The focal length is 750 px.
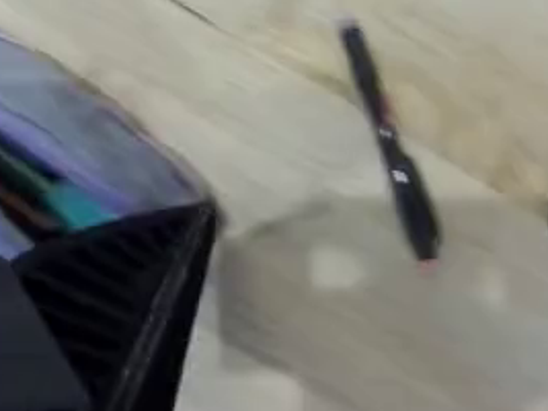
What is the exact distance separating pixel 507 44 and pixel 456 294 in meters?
0.14

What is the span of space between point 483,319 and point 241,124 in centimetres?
16.2

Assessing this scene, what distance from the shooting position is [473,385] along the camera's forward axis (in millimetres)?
385

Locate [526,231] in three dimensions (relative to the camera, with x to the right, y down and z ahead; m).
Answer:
(0.133, 0.014, 0.386)

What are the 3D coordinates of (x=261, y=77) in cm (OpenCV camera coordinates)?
(-0.6, -6.7, 39.1)

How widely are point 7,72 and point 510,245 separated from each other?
0.25 metres

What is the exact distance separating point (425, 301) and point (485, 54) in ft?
0.44

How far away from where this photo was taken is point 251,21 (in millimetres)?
392

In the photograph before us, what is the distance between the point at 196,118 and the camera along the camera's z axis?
392mm

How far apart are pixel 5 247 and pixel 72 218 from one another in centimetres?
2.9

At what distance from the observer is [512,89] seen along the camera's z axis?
38.7 cm

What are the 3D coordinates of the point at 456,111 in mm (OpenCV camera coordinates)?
(97, -49, 388)

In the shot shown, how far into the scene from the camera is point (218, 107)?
39.2 cm

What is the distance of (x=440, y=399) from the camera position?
1.266 feet

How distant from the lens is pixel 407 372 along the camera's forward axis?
386mm

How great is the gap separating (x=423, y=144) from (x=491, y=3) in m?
0.09

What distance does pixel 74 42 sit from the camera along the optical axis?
39.5cm

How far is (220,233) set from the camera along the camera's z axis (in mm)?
390
